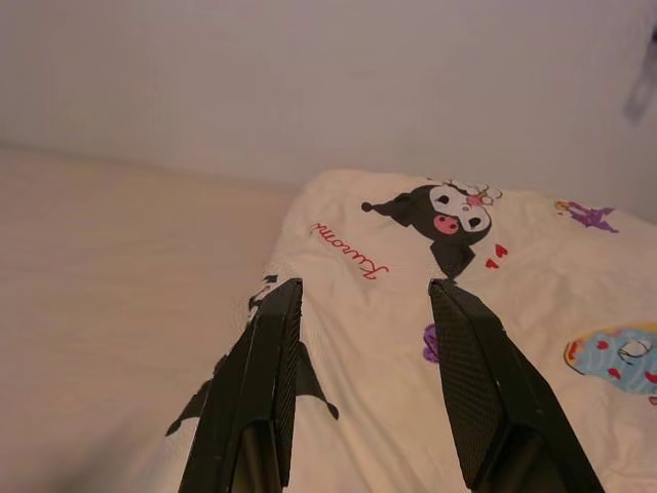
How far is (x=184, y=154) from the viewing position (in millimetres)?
892

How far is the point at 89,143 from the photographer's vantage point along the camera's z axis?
0.921 meters

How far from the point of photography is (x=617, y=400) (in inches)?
16.77

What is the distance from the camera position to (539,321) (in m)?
0.514

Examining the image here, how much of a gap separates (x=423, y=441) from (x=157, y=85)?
2.603 feet

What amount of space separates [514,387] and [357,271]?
0.540m

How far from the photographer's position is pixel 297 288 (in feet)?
0.348

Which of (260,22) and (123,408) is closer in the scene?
(123,408)

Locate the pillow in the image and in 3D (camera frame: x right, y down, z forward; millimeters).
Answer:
(411, 309), at (108, 88, 548)

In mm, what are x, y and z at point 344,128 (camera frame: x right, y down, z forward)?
(30, -221, 814)

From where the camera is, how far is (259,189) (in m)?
0.896

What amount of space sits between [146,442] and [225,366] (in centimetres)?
44.5

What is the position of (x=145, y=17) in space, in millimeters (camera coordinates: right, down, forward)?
(-349, -426, 790)

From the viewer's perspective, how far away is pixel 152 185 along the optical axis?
0.890 meters

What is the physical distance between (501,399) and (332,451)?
355 millimetres

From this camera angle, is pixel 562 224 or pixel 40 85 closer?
pixel 562 224

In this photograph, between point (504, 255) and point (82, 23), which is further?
point (82, 23)

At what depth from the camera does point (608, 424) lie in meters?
0.407
